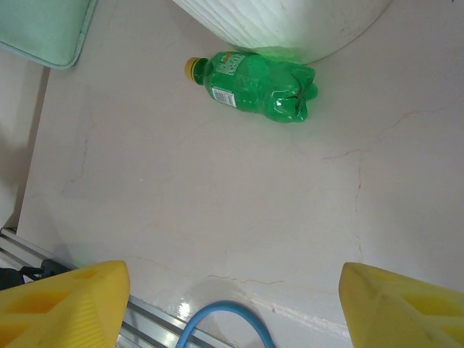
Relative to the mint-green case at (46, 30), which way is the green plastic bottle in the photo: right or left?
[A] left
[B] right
[B] right
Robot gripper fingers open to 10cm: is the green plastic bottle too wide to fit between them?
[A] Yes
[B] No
[B] No
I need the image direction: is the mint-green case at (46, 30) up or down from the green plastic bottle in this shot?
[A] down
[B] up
[B] up
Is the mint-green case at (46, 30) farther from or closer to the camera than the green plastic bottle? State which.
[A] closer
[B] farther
[B] farther
